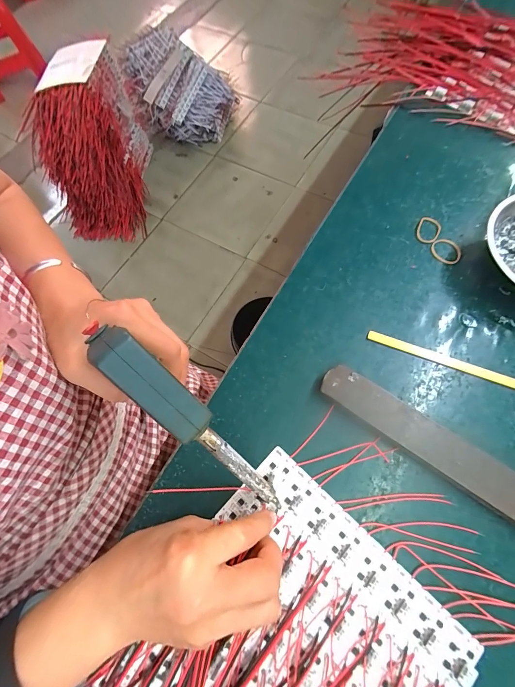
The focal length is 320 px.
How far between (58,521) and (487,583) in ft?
1.190

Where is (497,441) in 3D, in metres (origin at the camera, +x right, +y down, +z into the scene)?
(0.211, 0.086, 0.281)

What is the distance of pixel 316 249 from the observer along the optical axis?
0.362m

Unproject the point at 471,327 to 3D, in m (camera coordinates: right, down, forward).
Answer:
(0.212, -0.016, 0.318)

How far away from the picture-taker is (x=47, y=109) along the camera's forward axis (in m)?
1.150

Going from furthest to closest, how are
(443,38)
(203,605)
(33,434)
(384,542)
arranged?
1. (443,38)
2. (384,542)
3. (33,434)
4. (203,605)

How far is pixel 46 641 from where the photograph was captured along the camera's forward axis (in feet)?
0.642

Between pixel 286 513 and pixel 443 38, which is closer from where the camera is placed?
pixel 286 513

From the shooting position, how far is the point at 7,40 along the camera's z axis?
1887mm

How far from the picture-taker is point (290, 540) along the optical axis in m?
0.261

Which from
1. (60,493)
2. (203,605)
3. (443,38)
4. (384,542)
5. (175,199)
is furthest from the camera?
(175,199)

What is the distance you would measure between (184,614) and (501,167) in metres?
0.535

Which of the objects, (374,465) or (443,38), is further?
(443,38)

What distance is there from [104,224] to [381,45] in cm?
114.9

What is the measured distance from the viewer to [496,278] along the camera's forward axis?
330mm

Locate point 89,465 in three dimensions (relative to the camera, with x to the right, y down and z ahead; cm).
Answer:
(-16.2, 11.8, 30.9)

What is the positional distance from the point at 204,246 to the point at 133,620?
1.229 m

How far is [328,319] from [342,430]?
0.109 metres

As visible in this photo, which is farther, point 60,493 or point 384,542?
point 60,493

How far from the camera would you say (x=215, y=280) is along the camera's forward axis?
119.5 centimetres

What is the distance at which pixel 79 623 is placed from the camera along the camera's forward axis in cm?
19.8

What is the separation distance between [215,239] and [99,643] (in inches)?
48.98

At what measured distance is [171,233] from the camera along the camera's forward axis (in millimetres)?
1320
